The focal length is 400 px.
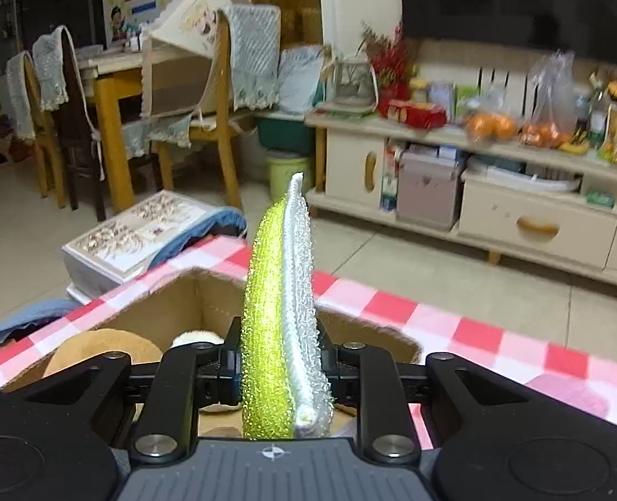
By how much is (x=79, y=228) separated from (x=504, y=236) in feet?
5.614

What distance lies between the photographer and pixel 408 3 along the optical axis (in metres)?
1.250

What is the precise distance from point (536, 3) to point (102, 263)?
4.698 feet

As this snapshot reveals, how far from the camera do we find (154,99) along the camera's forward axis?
1.436 m

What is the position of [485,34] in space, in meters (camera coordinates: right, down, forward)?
(0.627, -0.730, 1.163)

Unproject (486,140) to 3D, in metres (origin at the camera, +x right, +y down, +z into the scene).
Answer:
(0.539, -0.321, 1.106)

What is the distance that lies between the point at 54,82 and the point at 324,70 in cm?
110.0

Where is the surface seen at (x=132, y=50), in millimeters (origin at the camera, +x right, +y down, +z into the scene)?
(-729, -839, 1441)

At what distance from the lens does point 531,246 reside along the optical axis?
3.716ft

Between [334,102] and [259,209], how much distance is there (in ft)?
1.841

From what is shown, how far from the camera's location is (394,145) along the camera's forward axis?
129.7 cm

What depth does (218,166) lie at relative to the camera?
2.128m

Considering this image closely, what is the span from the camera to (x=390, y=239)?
144.0 centimetres

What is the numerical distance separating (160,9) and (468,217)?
2068 mm

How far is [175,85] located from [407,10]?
3.059 ft

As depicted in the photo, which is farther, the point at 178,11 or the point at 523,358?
the point at 178,11

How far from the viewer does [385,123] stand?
1.292 m

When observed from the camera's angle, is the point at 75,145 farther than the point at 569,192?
Yes

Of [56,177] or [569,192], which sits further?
[56,177]

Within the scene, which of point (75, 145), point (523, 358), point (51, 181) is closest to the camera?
point (523, 358)

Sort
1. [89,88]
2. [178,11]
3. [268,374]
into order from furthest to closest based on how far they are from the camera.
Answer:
[89,88] > [178,11] > [268,374]

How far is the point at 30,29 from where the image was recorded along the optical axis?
2.797 metres

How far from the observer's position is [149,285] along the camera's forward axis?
1.577ft
